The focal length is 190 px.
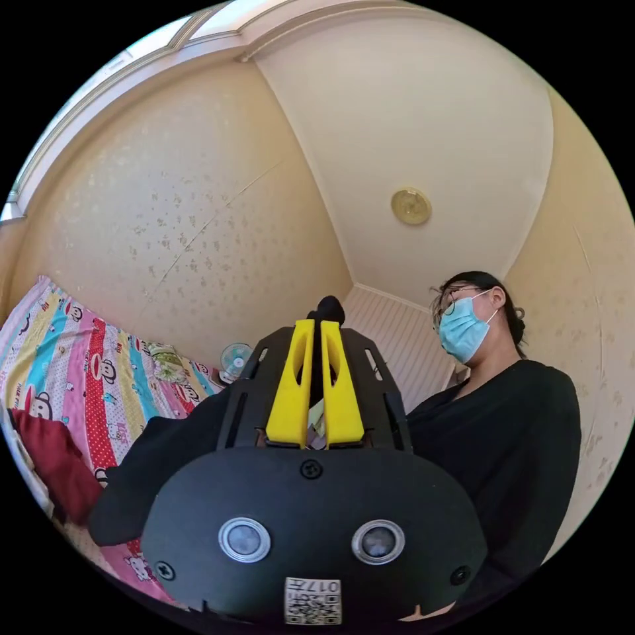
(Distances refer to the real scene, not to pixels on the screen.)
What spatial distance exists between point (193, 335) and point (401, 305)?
10.346ft

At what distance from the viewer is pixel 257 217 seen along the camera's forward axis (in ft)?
5.279

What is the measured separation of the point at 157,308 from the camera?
3.850 feet

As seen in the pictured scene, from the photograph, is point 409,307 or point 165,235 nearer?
point 165,235

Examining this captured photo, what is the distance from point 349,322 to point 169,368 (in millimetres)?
2628

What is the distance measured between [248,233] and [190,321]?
1.002m

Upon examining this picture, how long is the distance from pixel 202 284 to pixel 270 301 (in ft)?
2.820

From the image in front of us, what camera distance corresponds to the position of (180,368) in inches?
48.11

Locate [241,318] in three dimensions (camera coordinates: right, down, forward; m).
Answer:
(-0.866, -0.062, 1.942)

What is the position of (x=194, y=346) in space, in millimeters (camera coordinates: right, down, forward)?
(-1239, 217, 1574)

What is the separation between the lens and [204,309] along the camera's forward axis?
1550 millimetres

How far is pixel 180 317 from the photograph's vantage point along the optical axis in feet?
4.505

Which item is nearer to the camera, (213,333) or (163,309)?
(163,309)

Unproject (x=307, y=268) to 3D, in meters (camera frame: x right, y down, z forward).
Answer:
(-0.181, -0.750, 2.463)

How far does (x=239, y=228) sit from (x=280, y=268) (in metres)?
0.694

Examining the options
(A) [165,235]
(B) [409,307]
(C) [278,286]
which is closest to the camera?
(A) [165,235]

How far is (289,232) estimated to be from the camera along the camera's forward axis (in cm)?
199.0

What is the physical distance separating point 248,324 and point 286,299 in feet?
1.998

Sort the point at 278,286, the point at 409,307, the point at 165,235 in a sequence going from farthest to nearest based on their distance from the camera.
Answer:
the point at 409,307 → the point at 278,286 → the point at 165,235

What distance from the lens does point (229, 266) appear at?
1.603 metres

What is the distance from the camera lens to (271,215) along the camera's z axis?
171.4 cm

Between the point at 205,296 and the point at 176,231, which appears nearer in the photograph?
the point at 176,231

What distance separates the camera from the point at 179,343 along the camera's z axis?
1434 millimetres
